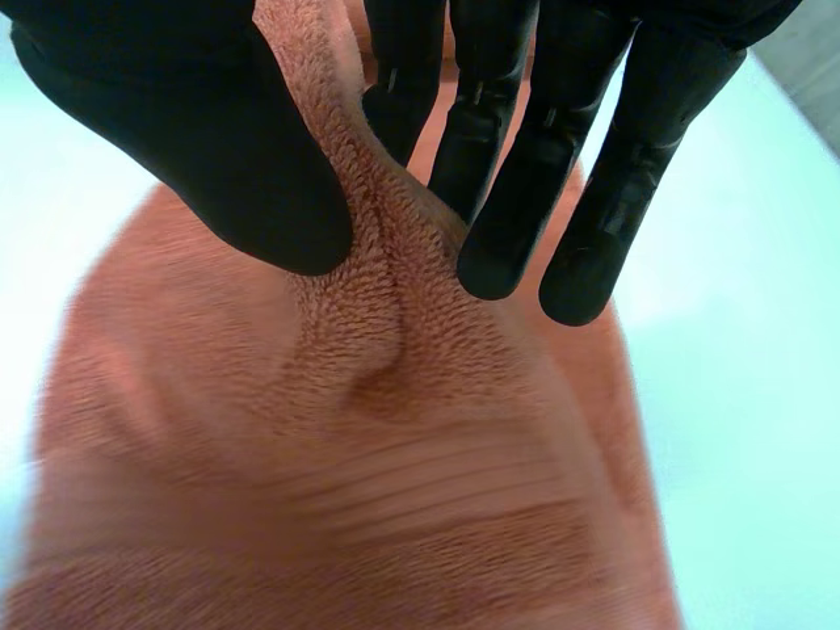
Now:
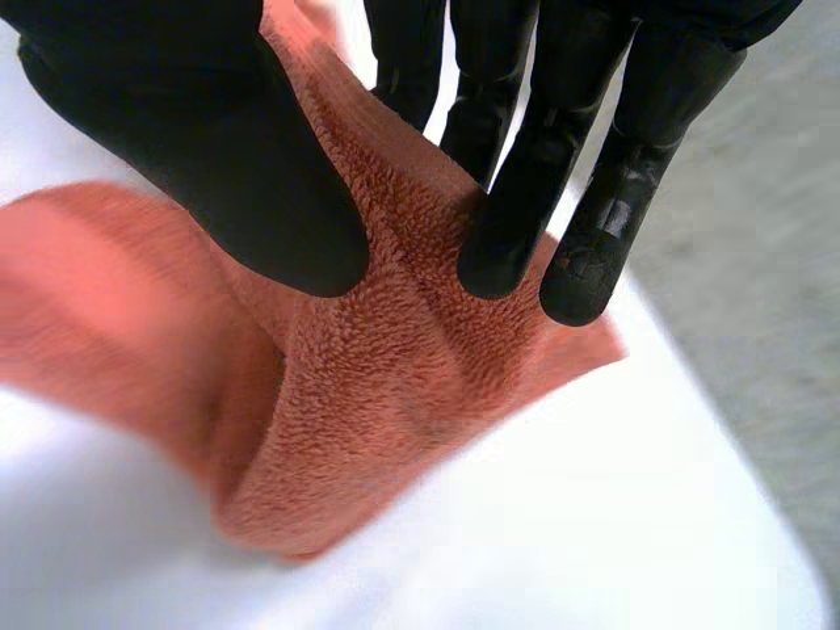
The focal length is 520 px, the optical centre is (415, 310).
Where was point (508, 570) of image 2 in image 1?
out of view
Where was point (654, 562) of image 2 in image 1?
out of view
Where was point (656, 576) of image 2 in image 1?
out of view
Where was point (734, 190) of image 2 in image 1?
out of view
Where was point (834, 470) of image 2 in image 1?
out of view
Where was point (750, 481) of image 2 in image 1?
out of view
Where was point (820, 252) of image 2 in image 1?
out of view
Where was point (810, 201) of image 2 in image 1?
out of view
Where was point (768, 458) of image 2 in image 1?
out of view
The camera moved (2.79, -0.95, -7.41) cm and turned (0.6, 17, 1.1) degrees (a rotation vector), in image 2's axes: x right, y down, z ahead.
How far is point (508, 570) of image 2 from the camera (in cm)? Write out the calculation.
Same point in image 1: out of view, so can't triangulate
Depth ≈ 35.2 cm
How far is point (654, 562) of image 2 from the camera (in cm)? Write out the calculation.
Same point in image 1: out of view, so can't triangulate
Depth ≈ 43.9 cm
